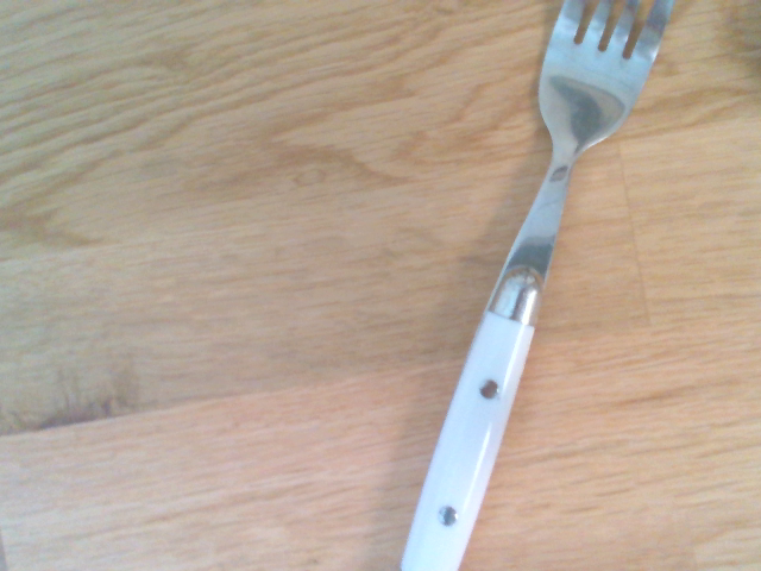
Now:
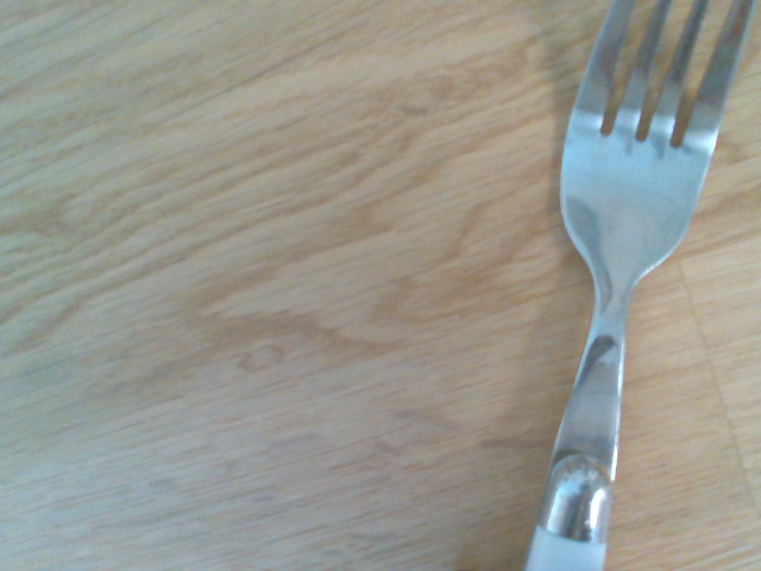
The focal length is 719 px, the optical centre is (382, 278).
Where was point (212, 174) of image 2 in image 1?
[293, 40]
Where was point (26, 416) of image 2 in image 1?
[141, 197]
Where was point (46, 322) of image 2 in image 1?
[164, 132]
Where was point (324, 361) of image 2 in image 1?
[354, 185]
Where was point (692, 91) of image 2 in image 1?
[642, 18]
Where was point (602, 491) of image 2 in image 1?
[535, 291]
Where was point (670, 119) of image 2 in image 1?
[624, 37]
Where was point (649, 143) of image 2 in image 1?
[607, 53]
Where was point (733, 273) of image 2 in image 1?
[656, 155]
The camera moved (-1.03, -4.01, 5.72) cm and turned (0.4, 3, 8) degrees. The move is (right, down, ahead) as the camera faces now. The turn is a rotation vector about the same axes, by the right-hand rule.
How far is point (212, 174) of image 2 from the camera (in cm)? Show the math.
In image 1: (293, 40)
Lens distortion: small
With the camera's turn undone = (293, 40) rotated by (-0.4, -3, -8) degrees = (223, 61)
Disparity in y = 61 - 174 = -113 px
Pixels from centre = 61 - 278 = -217 px
Depth = (focal length * move down - pixels from centre * move ahead) / disparity = (719 * (-4.01) - (-217) * 5.72) / (-113) = (-2883.19 - (-1241.24)) / (-113) = -1641.95 / (-113) = 14.5 cm
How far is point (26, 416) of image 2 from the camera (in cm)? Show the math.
In image 1: (141, 197)
Lens distortion: small
With the camera's turn undone = (141, 197) rotated by (-0.4, -3, -8) degrees = (90, 238)
Disparity in y = 238 - 416 = -178 px
Pixels from centre = 238 - 278 = -40 px
Depth = (focal length * move down - pixels from centre * move ahead) / disparity = (719 * (-4.01) - (-40) * 5.72) / (-178) = (-2883.19 - (-228.8)) / (-178) = -2654.39 / (-178) = 14.9 cm
